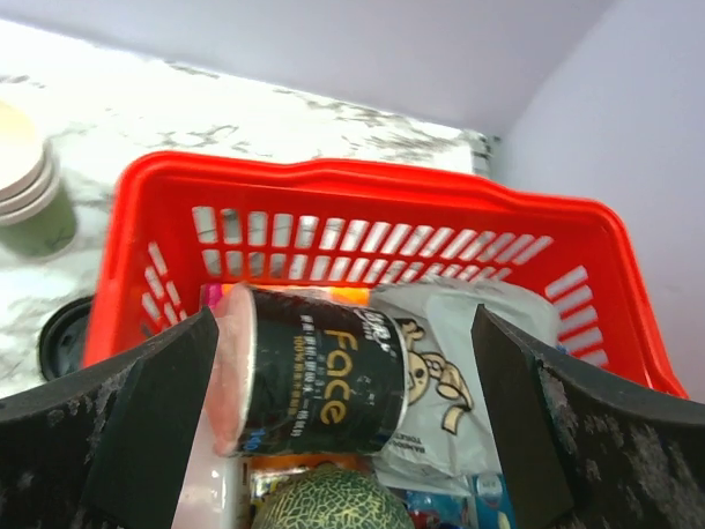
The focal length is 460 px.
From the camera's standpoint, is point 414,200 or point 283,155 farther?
point 283,155

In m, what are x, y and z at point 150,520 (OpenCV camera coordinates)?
(-0.047, 0.059, 0.104)

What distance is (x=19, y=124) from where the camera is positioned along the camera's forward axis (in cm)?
33.3

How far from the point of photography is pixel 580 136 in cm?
50.1

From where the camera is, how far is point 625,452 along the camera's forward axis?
64mm

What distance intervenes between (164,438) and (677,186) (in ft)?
1.387

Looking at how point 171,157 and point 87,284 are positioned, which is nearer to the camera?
point 171,157

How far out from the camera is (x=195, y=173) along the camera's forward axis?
0.248 m

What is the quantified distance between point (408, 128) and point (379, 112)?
4.5 centimetres

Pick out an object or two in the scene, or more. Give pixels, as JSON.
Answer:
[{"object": "black tub", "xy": [318, 372]}]

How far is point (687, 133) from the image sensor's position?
368 mm

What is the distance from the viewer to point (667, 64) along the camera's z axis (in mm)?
396

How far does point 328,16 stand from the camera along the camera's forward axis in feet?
1.652

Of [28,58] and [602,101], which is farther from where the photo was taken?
[28,58]

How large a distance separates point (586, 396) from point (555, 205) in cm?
25.8

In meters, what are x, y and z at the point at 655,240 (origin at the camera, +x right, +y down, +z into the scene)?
(0.262, -0.021, 0.383)

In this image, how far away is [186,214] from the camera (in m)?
0.277

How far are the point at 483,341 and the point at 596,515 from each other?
2.67 inches
